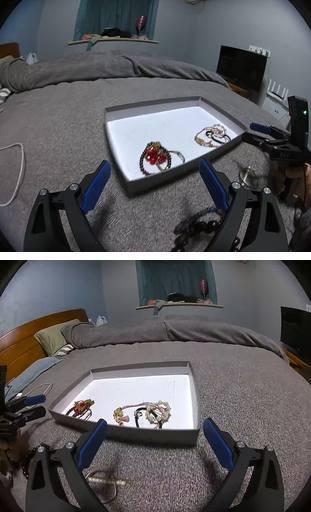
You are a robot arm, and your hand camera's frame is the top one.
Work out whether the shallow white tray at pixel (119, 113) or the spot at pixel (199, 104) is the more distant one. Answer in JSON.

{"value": "spot at pixel (199, 104)"}

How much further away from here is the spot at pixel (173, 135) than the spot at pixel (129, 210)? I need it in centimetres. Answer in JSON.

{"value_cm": 13.5}

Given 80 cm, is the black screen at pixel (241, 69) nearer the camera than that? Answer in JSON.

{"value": false}

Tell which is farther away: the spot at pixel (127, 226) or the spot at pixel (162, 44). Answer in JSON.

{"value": "spot at pixel (162, 44)"}

